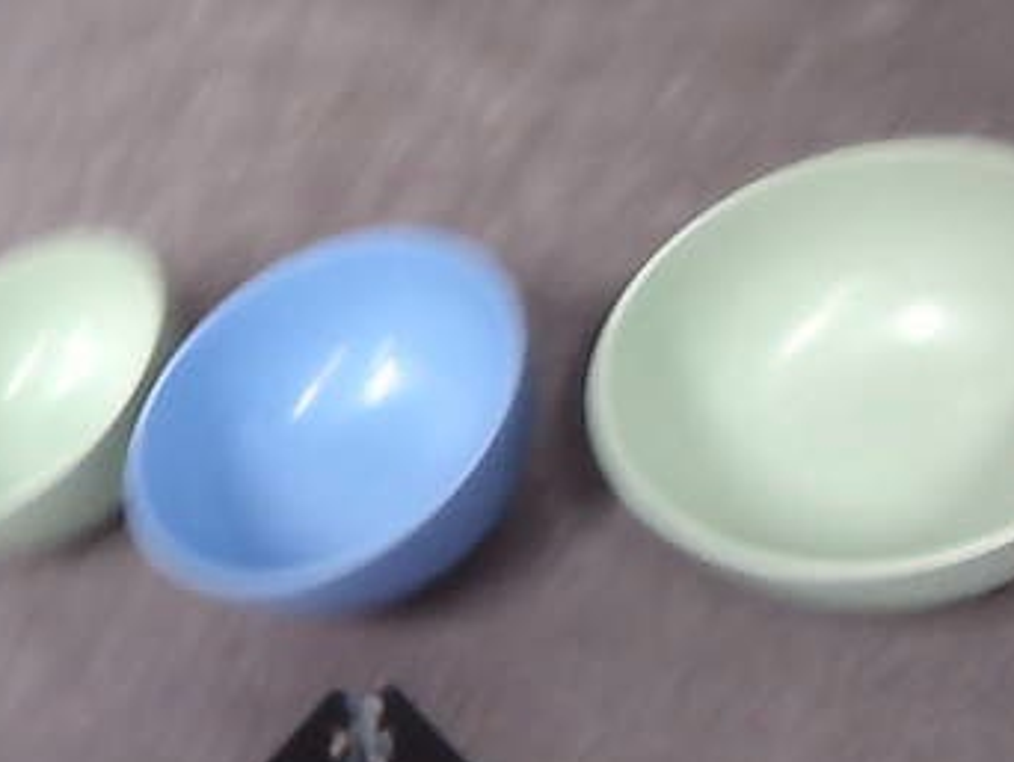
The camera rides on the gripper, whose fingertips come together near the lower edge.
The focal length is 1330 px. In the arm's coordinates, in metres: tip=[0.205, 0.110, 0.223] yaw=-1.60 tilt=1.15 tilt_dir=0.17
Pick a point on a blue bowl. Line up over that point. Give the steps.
Blue bowl: at (333, 422)
Where the gripper would land: below the picture
Offset right in the picture ≈ -0.098 m
Offset up in the picture ≈ 0.258 m
Picture right, in the arm's axes = (cos(yaw), sin(yaw)) = (cos(-1.60), sin(-1.60)) = (-0.029, -1.000)
Picture up, in the arm's axes = (-sin(yaw), cos(yaw)) = (1.000, -0.029)
Move = offset right × picture right + offset up × picture up = -0.098 × (-0.029, -1.000) + 0.258 × (1.000, -0.029) = (0.261, 0.091) m
Goal = tip + move = (0.205, 0.110) + (0.261, 0.091) = (0.466, 0.201) m
Length of the move = √(0.261² + 0.091²) = 0.276 m
Lined up already (within 0.02 m)? 0.276 ≥ 0.02, so no
